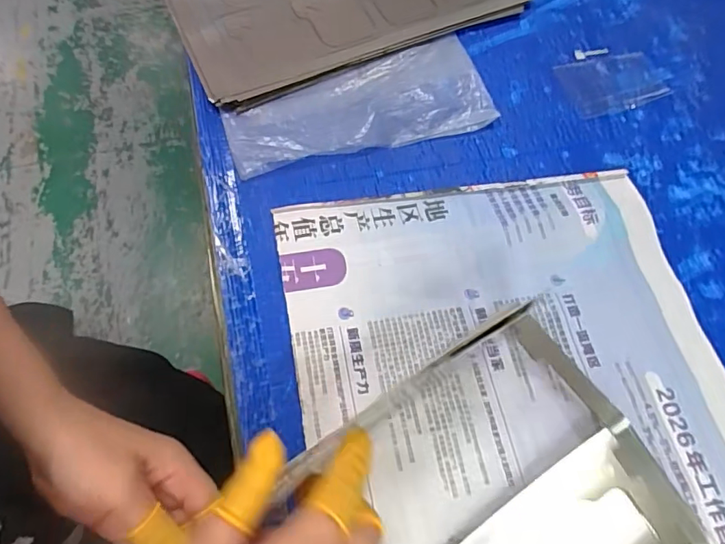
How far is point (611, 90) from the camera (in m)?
0.432
